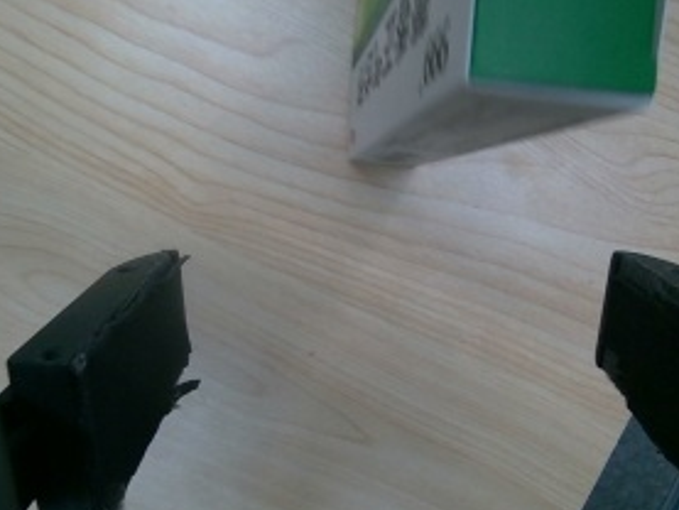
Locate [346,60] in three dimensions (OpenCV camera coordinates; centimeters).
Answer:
(0.3, -7.7, 20.8)

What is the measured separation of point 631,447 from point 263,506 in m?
1.078

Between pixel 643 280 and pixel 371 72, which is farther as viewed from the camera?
pixel 371 72

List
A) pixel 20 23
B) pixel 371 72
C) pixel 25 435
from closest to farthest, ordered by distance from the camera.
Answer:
1. pixel 25 435
2. pixel 371 72
3. pixel 20 23

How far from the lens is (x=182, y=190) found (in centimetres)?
21.0

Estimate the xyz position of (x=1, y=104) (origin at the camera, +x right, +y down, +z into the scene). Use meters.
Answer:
(-0.128, -0.057, 0.202)

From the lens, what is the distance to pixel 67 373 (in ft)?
0.207

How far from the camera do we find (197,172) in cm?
20.9

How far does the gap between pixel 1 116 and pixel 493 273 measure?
7.98 inches

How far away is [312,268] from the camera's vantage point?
8.51 inches

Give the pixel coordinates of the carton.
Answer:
(515,40)

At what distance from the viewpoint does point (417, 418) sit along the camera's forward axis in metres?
0.226

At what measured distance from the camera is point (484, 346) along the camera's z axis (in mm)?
224

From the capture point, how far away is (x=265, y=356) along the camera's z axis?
0.219 m

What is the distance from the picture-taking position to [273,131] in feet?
0.687

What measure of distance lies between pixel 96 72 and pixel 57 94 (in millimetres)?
17

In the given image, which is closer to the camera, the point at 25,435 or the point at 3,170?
the point at 25,435
